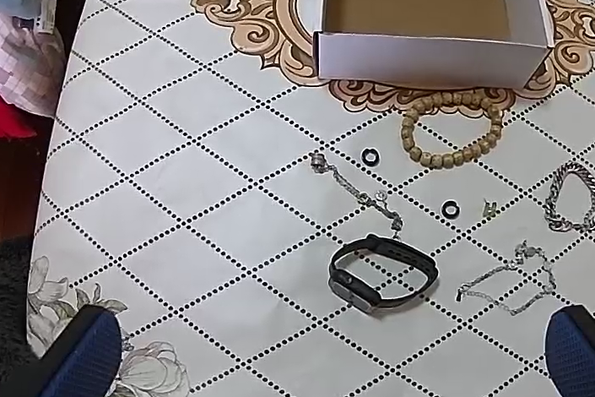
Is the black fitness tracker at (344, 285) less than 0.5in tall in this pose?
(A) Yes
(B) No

(B)

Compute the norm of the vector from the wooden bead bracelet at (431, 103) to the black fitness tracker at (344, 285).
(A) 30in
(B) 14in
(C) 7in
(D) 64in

(C)

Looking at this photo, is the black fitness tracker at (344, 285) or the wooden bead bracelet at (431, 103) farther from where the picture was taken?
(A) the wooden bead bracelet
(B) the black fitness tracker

(A)

